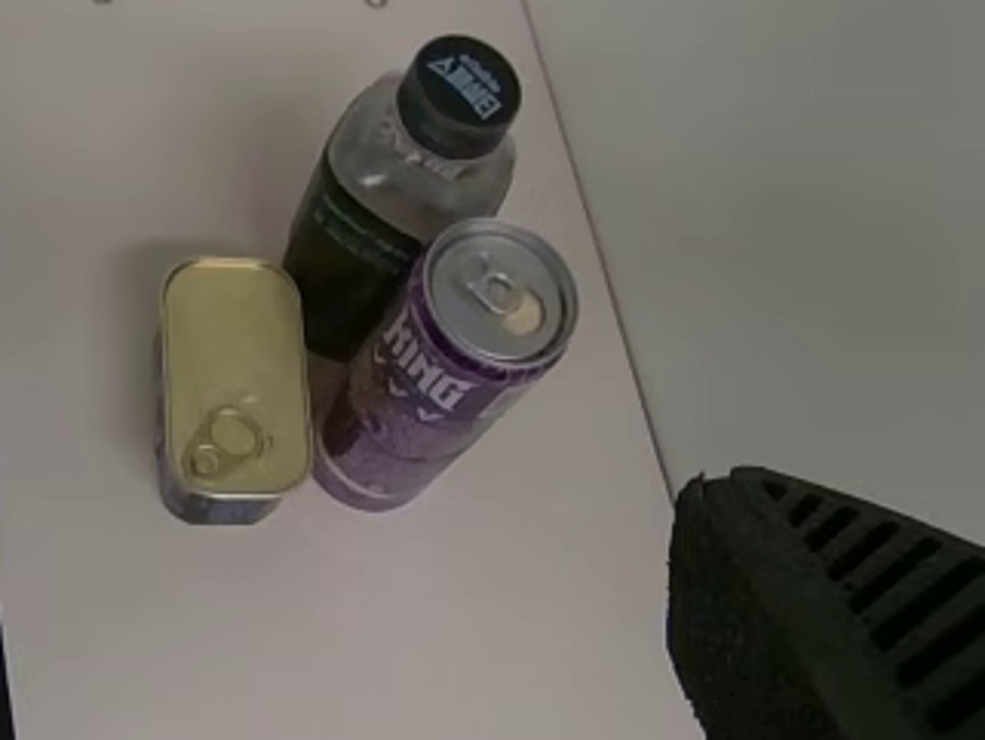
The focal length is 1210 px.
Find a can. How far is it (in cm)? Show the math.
Position in the image: (480, 323)
Edge pixels: (388, 319), (490, 421)
Size in pixels = sqrt((490 - 388)^2 + (421 - 319)^2) = 144 px
Physical size: about 5.0 cm
Depth = focal length * physical size / size in pixels = 1210 * 5.0 / 144 = 42.0 cm
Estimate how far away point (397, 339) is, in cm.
40.7
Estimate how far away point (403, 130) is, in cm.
41.4
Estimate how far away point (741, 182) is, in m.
0.500
